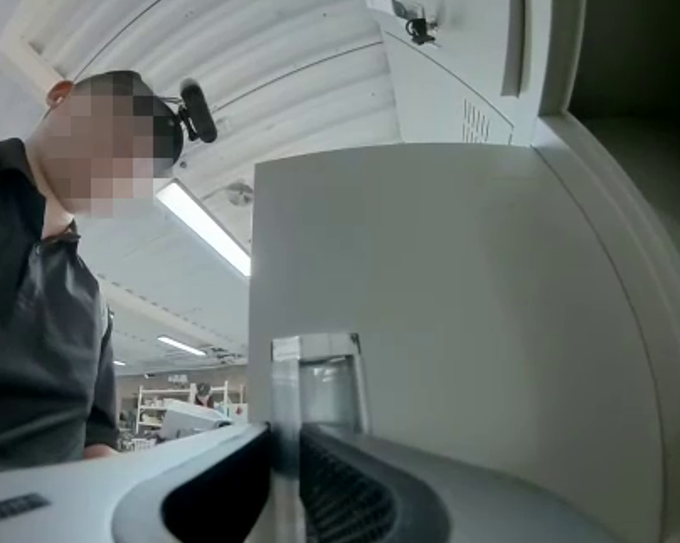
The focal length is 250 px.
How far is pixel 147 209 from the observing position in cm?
190.3

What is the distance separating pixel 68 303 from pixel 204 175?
6.334 feet

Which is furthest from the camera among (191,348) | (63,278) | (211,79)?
(191,348)

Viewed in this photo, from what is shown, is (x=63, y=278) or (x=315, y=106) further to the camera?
(x=315, y=106)

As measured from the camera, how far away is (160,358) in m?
4.36

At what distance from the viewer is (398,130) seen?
181.4 cm

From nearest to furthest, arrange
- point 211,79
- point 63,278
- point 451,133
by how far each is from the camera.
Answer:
1. point 63,278
2. point 451,133
3. point 211,79

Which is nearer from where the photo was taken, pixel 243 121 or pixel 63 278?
pixel 63 278

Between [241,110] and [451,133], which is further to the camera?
[241,110]

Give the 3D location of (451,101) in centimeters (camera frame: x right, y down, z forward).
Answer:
(16.4, -24.0, 32.9)

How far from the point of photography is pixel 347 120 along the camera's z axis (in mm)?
1700

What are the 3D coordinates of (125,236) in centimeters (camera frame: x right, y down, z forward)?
(-218.7, -43.8, 208.1)

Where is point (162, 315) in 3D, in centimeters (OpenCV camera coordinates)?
(-290.3, 67.2, 350.5)

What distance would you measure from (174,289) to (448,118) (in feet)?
12.08

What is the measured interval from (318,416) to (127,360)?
6.37m

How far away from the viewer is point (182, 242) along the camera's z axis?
2.37m

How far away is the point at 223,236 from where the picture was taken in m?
1.87

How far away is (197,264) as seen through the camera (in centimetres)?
271.8

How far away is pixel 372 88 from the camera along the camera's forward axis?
5.019 ft

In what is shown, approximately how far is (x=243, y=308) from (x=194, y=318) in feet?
3.27

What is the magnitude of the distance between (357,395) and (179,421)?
23.1 centimetres

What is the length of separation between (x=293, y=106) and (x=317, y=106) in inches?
6.08

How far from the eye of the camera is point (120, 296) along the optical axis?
283.1 cm
